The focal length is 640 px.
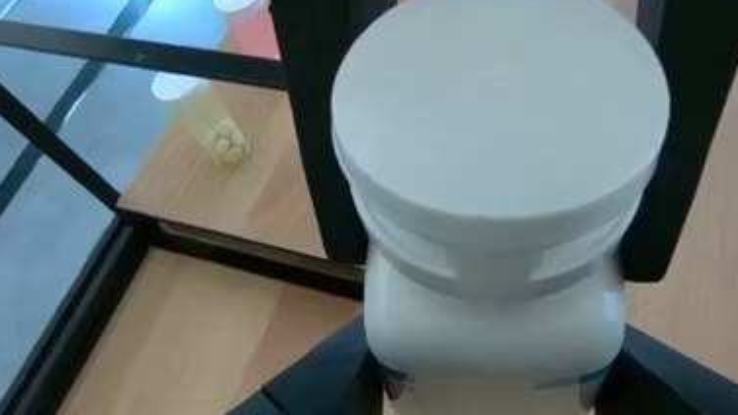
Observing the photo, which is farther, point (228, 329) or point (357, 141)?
point (228, 329)

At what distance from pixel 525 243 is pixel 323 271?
0.285 metres

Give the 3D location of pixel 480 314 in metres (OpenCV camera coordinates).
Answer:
(0.014, 0.013, 0.077)

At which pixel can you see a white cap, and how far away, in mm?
(500,98), 67 mm

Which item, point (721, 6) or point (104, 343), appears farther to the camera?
point (104, 343)

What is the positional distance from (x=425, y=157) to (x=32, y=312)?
1.573m

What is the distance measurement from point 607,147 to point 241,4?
31.3 centimetres

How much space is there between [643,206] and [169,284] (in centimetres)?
34.7

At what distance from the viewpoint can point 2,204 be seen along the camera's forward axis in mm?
1659

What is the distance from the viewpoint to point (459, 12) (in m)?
0.074

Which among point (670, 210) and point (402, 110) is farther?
point (670, 210)

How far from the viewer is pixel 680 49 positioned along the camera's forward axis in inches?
3.42

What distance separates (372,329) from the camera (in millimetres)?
86

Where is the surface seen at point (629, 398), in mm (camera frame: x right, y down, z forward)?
(37, 27, 85)

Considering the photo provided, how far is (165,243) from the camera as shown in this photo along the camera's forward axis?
399 mm

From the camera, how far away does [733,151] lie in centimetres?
35.0

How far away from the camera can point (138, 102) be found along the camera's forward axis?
1772 millimetres

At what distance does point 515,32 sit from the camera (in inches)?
2.82
